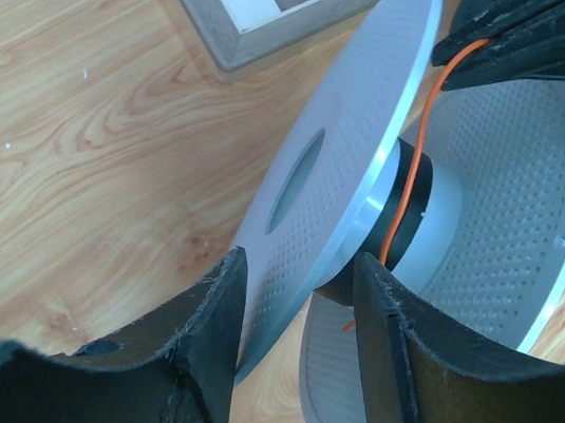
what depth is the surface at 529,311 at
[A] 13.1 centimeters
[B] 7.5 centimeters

[A] 13.1 centimeters

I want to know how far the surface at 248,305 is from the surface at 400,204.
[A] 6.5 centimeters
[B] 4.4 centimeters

[A] 6.5 centimeters

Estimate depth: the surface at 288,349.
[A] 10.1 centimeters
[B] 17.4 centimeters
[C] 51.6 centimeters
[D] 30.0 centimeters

[D] 30.0 centimeters

